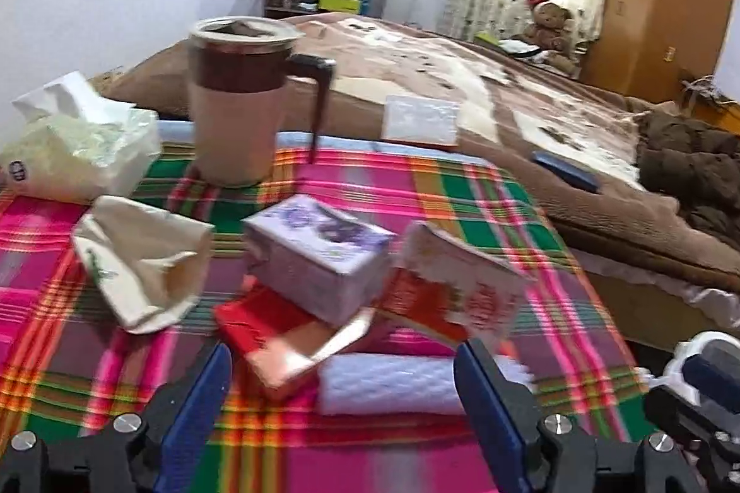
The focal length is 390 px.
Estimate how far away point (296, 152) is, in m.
0.377
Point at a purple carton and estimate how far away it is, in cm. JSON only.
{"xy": [316, 255], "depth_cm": 18.9}
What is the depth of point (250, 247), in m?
0.213
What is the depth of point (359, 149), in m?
0.406
